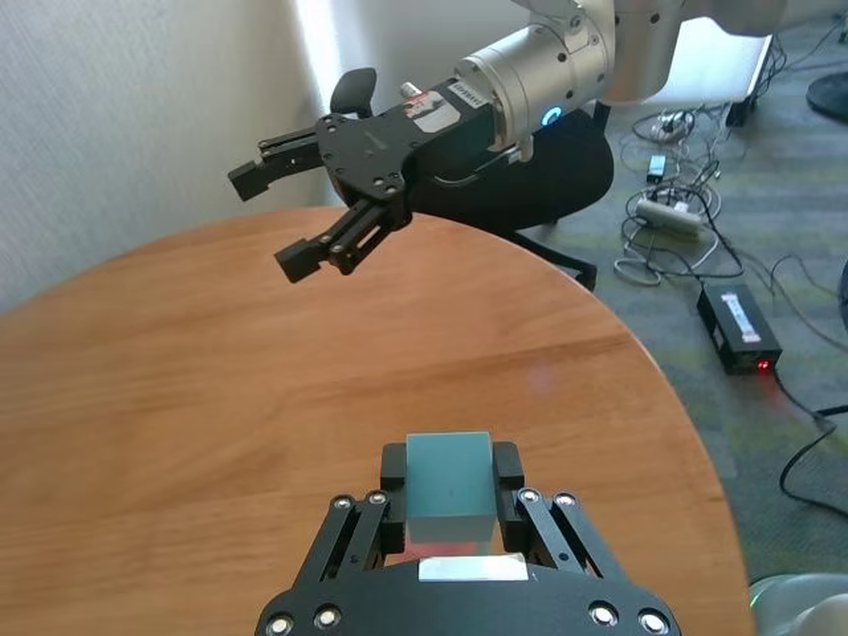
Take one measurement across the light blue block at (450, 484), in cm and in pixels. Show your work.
Real span ≈ 3.6 cm
Edge pixels: (449, 434), (452, 541)
Span in pixels = √((452 - 449)² + (541 - 434)²) = 107 px
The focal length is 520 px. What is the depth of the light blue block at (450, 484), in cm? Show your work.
Depth = focal length · real span / span in pixels = 520 · 3.6 / 107 = 17.5 cm
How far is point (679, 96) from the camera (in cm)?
129.2
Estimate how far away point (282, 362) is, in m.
0.374
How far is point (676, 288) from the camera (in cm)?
141.2
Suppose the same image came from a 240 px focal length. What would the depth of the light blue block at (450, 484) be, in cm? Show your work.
Depth = focal length · real span / span in pixels = 240 · 3.6 / 107 = 8.1 cm
